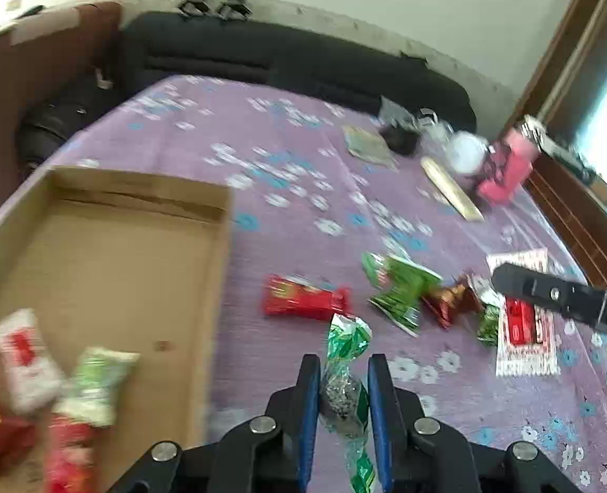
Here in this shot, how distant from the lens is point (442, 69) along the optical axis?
1.441 m

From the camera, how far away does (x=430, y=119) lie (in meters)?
1.366

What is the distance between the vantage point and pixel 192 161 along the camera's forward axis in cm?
35.9

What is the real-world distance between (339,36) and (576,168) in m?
1.266

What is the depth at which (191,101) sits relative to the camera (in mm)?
503

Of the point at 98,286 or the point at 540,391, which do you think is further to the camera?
the point at 540,391

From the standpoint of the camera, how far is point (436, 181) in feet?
1.614

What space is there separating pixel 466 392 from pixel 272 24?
1.589 metres

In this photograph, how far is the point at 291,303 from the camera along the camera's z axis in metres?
0.234

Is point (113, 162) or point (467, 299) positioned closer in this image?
point (467, 299)

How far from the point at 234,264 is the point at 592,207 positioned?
3.984 ft

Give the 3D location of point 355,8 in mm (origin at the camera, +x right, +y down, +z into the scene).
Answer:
(208, -1199, 1275)

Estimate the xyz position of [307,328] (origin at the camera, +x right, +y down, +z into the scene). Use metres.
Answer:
(0.003, 0.061, 0.236)

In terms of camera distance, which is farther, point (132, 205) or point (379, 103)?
point (379, 103)

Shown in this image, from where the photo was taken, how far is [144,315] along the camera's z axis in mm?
203

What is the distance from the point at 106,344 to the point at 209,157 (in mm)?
261

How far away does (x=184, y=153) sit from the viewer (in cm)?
36.8

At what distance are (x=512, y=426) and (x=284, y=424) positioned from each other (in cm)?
24.2

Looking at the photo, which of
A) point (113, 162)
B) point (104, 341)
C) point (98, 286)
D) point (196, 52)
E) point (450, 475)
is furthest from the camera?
point (196, 52)

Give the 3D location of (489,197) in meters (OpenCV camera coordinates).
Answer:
(0.348, -0.102, 0.536)

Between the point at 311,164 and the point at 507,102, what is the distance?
176.7cm

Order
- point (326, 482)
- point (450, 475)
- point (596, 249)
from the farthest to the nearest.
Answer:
point (596, 249), point (326, 482), point (450, 475)

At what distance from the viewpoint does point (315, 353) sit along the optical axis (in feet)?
0.727
